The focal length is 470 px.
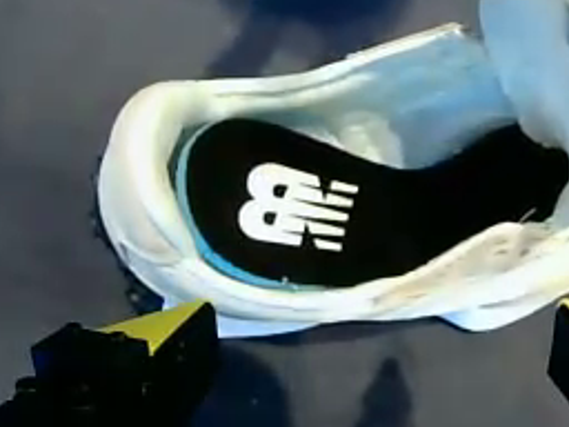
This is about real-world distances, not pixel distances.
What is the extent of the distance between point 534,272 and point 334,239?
0.293ft

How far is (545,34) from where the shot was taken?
0.375 feet

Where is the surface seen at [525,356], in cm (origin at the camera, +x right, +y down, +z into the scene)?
(12.7, 8.4, 22.6)

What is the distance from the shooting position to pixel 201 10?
0.871 ft

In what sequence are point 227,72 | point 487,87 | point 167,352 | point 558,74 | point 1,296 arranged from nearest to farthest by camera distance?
point 167,352, point 558,74, point 487,87, point 1,296, point 227,72

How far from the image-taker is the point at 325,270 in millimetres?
155

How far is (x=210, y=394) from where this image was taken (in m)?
0.210

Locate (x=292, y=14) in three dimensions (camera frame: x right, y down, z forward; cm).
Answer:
(0.2, -12.1, 27.1)

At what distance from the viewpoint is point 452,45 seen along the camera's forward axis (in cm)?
14.4

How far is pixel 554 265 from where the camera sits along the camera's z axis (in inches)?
7.05

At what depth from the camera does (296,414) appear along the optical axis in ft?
0.693

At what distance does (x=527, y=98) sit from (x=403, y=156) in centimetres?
5.7

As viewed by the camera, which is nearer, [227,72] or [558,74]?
[558,74]

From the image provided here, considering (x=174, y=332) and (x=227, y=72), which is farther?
(x=227, y=72)

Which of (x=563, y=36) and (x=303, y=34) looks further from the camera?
(x=303, y=34)

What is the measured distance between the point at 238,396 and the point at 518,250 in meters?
0.145

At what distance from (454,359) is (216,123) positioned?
0.167m

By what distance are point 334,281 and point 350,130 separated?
0.060 meters

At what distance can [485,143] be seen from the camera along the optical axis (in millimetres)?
171

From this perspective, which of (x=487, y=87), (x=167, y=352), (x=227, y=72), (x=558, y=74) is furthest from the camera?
(x=227, y=72)

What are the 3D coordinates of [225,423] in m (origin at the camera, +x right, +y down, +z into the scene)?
(-0.032, 0.100, 0.207)

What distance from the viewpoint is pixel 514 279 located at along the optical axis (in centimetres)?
17.0

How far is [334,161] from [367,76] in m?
0.034
